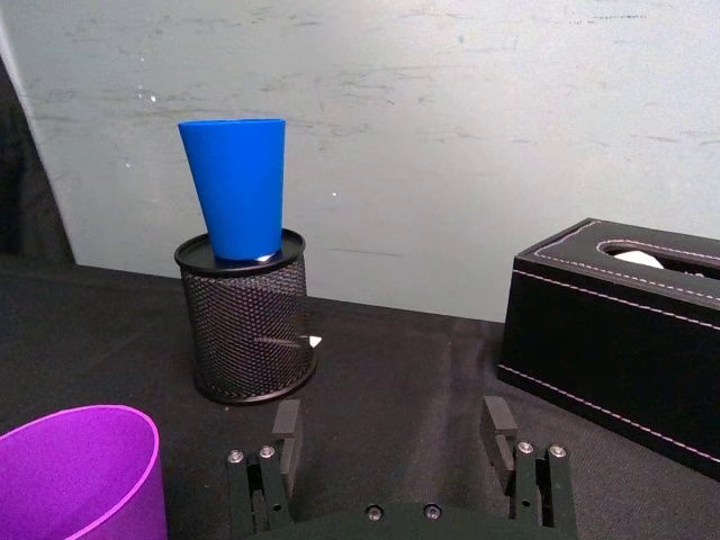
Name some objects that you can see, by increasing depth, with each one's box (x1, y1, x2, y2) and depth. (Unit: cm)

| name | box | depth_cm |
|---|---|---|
| purple cup | [0, 405, 166, 540] | 17.3 |
| black leather tissue box | [497, 219, 720, 479] | 24.7 |
| blue cup | [179, 119, 286, 260] | 24.7 |
| black mesh pen holder | [174, 230, 315, 404] | 27.1 |

